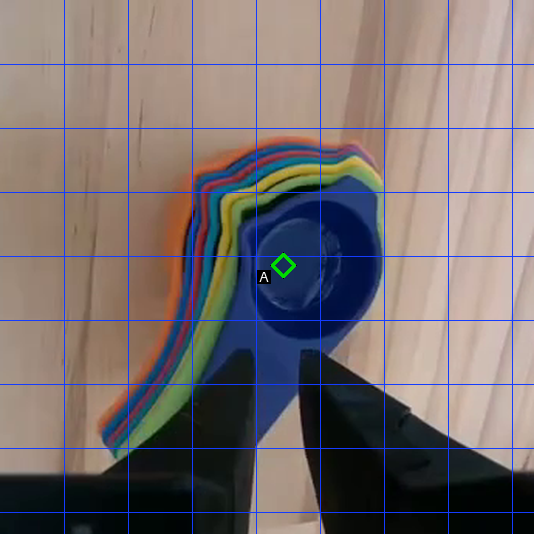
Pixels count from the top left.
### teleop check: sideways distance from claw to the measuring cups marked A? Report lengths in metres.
right: 0.007 m

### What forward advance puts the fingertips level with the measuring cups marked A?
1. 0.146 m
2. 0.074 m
2

